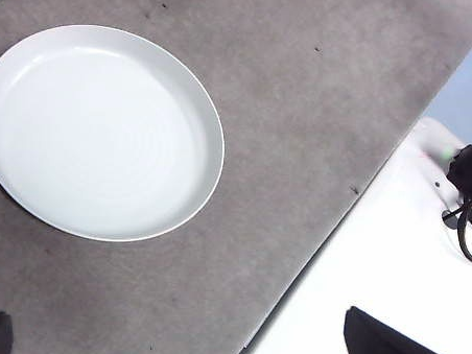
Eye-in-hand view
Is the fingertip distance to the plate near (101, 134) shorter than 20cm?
No.

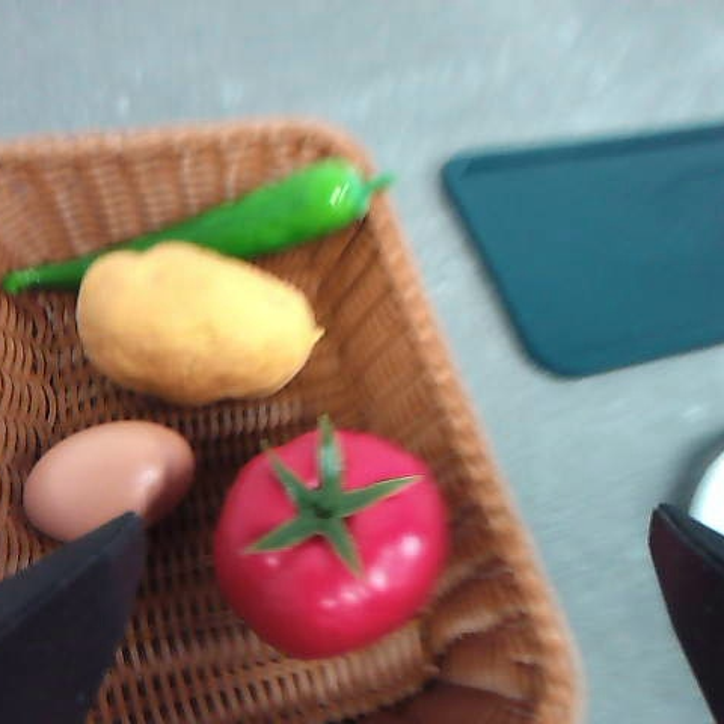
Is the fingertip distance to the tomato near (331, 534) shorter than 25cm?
Yes.

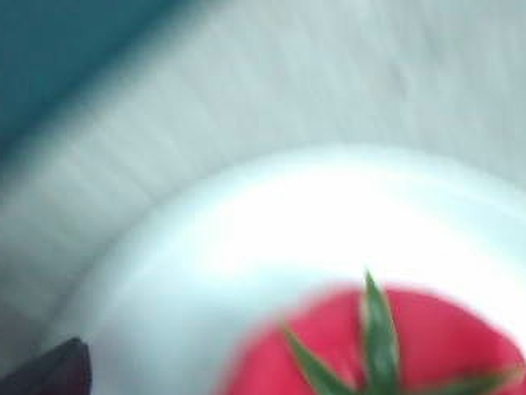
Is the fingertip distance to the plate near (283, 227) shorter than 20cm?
Yes.

